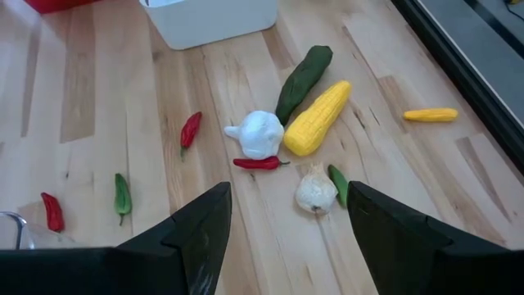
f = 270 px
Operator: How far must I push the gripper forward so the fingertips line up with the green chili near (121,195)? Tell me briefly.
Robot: 169 mm.
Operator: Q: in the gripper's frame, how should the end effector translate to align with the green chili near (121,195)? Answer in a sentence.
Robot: Move the gripper 177 mm to the left and 100 mm down.
